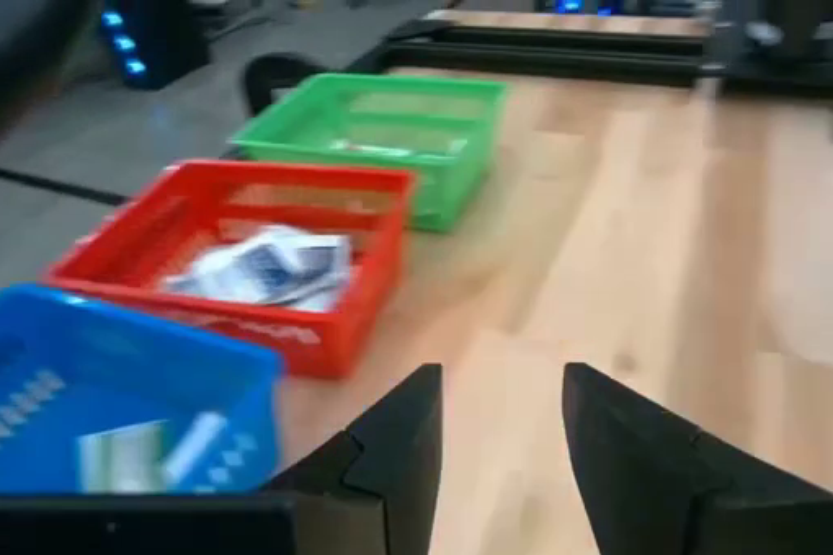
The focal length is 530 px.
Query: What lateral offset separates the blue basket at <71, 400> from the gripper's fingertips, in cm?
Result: It comes to 20.0 centimeters to the left.
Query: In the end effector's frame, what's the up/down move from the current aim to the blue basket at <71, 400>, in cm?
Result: 7.9 centimeters down in the tool frame.
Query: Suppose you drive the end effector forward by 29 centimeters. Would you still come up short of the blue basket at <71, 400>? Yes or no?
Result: No
